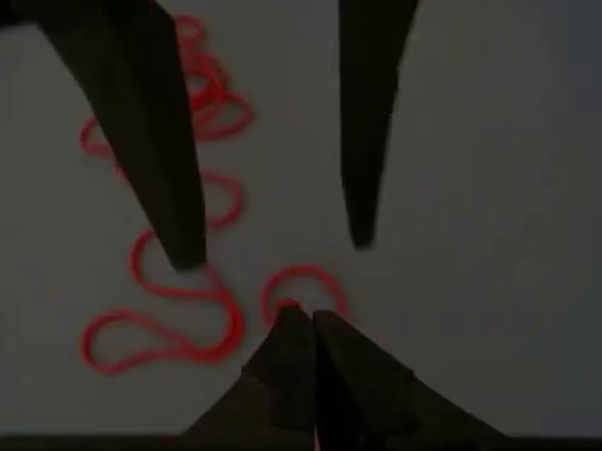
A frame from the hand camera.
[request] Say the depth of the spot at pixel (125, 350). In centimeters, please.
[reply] 22.9 cm
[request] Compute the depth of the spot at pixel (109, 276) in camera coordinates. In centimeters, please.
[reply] 24.6 cm
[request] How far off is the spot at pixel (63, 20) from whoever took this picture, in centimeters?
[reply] 10.3 cm
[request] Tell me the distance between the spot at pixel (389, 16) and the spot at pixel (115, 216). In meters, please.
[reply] 0.201 m
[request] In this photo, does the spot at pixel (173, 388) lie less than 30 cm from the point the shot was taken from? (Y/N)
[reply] Y
